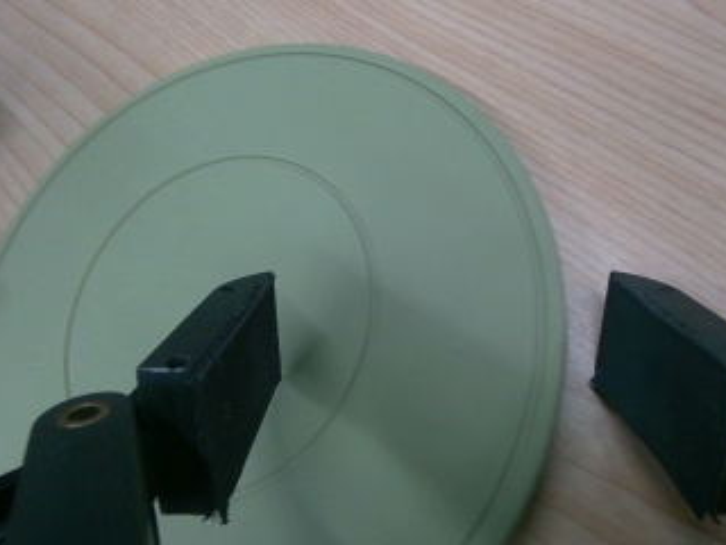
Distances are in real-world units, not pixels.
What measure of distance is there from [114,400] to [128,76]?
159 mm

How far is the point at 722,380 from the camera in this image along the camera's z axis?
5.9 centimetres

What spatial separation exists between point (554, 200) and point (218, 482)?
93 millimetres

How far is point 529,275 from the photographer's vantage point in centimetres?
10.5

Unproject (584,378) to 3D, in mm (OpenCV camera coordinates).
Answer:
(47, 23, 102)

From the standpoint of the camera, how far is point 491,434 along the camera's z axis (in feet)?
0.319

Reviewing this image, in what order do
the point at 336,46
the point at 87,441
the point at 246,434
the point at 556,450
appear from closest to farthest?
the point at 87,441 < the point at 246,434 < the point at 556,450 < the point at 336,46

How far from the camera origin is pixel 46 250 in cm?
14.8

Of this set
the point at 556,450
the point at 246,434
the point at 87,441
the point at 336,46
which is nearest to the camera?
the point at 87,441

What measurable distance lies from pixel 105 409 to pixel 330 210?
0.074m

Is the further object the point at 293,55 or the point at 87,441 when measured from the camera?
the point at 293,55

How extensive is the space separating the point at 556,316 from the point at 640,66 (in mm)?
70

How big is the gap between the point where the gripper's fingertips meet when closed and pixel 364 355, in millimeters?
19

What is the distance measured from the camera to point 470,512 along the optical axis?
9.5 centimetres

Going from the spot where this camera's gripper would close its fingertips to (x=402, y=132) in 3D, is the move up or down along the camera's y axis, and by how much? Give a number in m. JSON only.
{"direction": "up", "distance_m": 0.044}

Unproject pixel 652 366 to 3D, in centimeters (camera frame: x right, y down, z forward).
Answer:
(4.5, 1.5, 7.3)

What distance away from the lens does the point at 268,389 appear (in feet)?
0.295

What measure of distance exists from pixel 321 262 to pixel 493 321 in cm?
4.4

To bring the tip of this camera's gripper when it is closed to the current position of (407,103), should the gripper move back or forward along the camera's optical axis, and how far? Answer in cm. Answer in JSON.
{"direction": "forward", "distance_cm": 1.8}

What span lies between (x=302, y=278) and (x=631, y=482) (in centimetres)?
8.4

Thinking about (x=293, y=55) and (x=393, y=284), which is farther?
(x=293, y=55)

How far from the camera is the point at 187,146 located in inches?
5.74

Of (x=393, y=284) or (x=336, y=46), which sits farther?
(x=336, y=46)

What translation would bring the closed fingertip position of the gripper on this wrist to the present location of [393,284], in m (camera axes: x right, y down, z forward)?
(-0.010, -0.006, 0.002)

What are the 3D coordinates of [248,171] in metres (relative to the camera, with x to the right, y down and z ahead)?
(-0.031, -0.028, 0.137)

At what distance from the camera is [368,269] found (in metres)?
0.117

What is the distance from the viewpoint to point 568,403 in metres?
0.101
